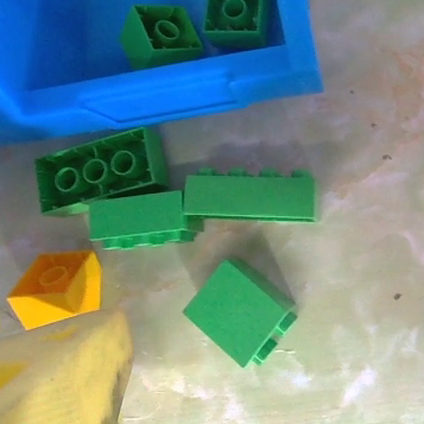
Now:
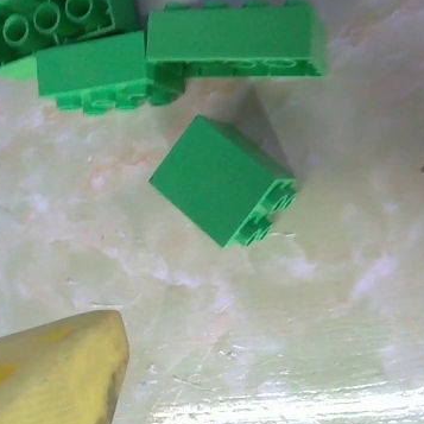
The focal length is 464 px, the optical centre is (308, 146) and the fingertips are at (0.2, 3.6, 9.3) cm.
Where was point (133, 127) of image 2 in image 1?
[158, 259]
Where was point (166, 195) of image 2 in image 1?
[196, 323]
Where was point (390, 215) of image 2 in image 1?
[371, 334]
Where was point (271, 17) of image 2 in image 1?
[284, 185]
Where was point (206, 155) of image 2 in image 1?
[231, 291]
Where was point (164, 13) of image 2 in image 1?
[198, 177]
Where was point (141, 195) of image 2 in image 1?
[164, 317]
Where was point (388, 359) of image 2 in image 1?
out of view
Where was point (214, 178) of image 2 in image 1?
[237, 310]
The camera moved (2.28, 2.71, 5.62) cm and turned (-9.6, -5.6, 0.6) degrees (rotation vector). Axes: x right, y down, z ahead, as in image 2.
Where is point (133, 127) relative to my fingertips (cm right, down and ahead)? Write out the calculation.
In image 1: (158, 259)
Lens distortion: small
Without the rotation = (158, 259) rotated by (9.6, 5.6, -0.6) degrees = (211, 179)
Parallax in x = 211 - 133 = 78 px
Pixels from centre = 211 - 308 = -97 px
Depth = (focal length * move right - pixels from centre * move ahead) / parallax = (464 * 2.28 - (-97) * 5.62) / 78 = (1057.92 - (-545.14)) / 78 = 1603.06 / 78 = 20.6 cm
Right of the camera = (x - centre x) * depth / focal length = (133 - 308) * 20.6 / 464 = -7.8 cm
Down from the camera = (y - centre y) * depth / focal length = (127 - 146) * 20.6 / 464 = -0.8 cm
Offset = (right, down, depth) - fingertips = (-7.8, -0.8, 20.6) - (0.2, 3.6, 9.3) = (-8.0, -4.4, 11.3) cm
Is that point where the fingertips would close? no
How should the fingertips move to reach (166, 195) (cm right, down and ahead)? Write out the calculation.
In image 1: (196, 323)
Lens distortion: small
Without the rotation = (196, 323) rotated by (9.6, 5.6, -0.6) degrees = (249, 237)
Parallax in x = 249 - 166 = 83 px
Pixels from centre = 249 - 308 = -59 px
Depth = (focal length * move right - pixels from centre * move ahead) / parallax = (464 * 2.28 - (-59) * 5.62) / 83 = (1057.92 - (-331.58)) / 83 = 1389.5 / 83 = 16.7 cm
Right of the camera = (x - centre x) * depth / focal length = (166 - 308) * 16.7 / 464 = -5.1 cm
Down from the camera = (y - centre y) * depth / focal length = (195 - 146) * 16.7 / 464 = 1.8 cm
Offset = (right, down, depth) - fingertips = (-5.1, 1.8, 16.7) - (0.2, 3.6, 9.3) = (-5.3, -1.8, 7.4) cm
Is that point where the fingertips would close? no
